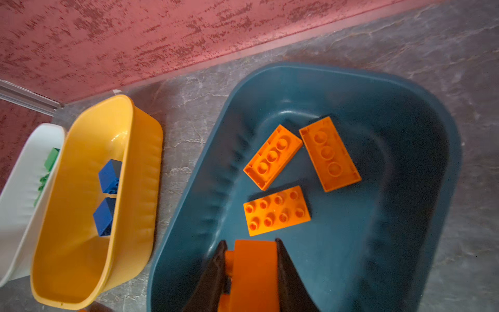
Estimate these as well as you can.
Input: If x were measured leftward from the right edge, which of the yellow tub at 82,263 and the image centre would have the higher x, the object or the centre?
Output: the object
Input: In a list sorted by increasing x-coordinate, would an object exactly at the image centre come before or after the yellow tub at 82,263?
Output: after
